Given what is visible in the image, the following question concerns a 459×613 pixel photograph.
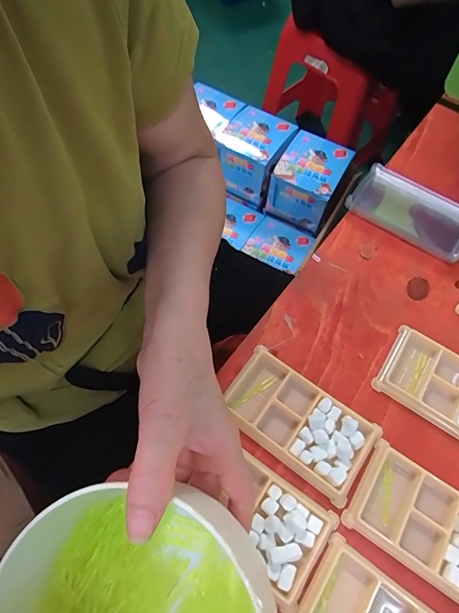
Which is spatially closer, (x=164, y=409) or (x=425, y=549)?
(x=164, y=409)

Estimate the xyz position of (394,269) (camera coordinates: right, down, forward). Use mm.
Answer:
(187, -42, 433)

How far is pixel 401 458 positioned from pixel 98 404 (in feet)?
1.10

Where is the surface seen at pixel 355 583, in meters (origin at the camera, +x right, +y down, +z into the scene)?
(0.099, 0.216, 0.300)

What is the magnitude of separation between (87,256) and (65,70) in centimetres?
11.2

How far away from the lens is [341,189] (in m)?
0.95

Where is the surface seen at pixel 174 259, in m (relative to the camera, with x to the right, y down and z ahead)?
(-0.040, -0.034, 0.282)

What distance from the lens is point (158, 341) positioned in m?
0.24

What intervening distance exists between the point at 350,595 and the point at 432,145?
21.22 inches

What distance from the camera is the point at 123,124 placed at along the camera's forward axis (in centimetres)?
25.8

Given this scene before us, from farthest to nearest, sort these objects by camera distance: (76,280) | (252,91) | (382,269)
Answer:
(252,91) > (382,269) > (76,280)

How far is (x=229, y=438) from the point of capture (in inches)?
9.22

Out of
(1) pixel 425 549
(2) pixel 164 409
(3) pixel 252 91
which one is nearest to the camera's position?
(2) pixel 164 409

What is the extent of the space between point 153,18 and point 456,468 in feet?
1.38

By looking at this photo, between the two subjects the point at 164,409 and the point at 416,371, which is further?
the point at 416,371

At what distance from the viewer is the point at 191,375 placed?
0.23m

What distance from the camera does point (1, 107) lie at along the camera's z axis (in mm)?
185

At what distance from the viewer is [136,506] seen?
0.19 meters

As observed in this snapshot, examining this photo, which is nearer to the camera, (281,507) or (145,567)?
(145,567)

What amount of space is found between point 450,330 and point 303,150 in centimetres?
62.0

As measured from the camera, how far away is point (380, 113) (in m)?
1.25

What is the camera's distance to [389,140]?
1259mm

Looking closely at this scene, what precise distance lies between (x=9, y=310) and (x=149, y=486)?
154 millimetres
